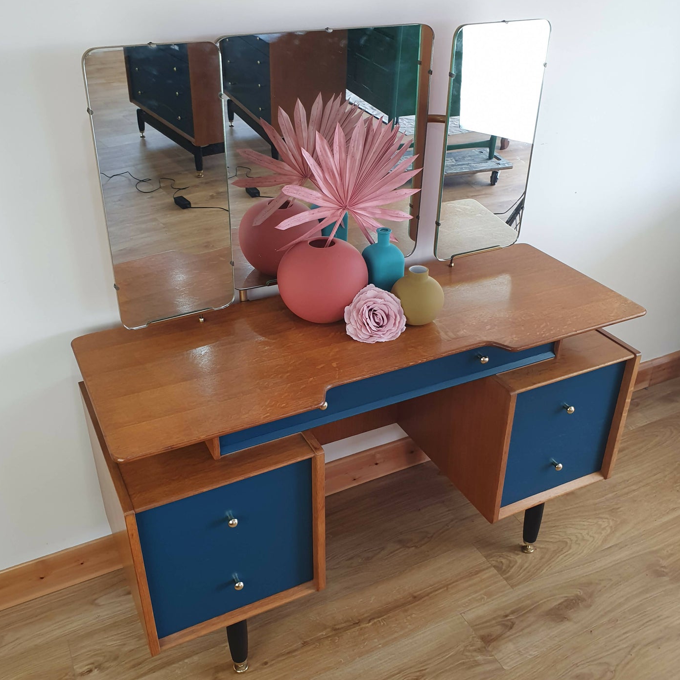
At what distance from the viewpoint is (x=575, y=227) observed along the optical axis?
2.04 meters

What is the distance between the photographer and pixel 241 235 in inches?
57.7

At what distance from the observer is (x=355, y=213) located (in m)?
1.38

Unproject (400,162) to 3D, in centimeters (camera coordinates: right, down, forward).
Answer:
(12, -36, 144)

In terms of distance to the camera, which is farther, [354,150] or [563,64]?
[563,64]

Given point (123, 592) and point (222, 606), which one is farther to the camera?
point (123, 592)

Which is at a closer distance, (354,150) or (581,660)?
(354,150)

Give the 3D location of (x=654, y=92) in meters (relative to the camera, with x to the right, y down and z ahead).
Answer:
(0.86, -0.68, 1.92)

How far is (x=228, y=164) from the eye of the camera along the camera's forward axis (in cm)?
139

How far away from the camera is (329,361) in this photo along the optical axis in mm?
1335

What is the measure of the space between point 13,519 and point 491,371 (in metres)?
1.15

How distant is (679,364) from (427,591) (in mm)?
1411

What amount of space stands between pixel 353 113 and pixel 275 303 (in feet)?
1.42

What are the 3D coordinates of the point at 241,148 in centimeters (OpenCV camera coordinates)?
(-19, -38, 138)

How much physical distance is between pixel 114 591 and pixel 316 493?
721mm

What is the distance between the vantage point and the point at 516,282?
165 centimetres

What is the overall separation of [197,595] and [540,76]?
138cm

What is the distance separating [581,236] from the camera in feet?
6.76

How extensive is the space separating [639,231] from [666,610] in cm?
110

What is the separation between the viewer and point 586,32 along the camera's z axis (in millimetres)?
1714

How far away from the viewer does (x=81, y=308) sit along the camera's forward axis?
1470 mm
